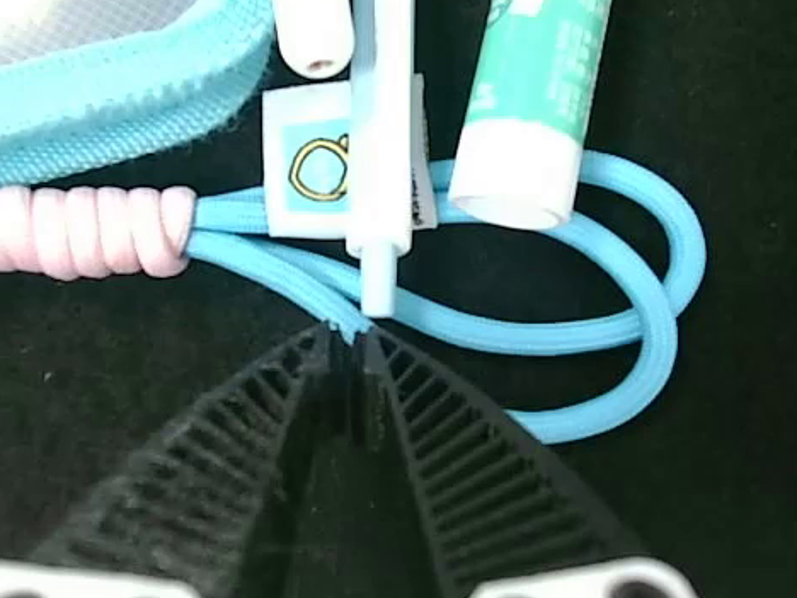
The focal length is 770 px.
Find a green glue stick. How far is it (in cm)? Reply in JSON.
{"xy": [552, 12], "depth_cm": 12.5}
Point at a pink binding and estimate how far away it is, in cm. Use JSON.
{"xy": [84, 227], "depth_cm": 13.0}
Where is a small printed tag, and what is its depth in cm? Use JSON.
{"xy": [305, 159], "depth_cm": 13.7}
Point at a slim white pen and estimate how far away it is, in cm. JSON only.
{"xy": [380, 94], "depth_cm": 12.8}
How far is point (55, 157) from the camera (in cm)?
13.7
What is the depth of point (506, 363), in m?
0.142
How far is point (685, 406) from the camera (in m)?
0.141
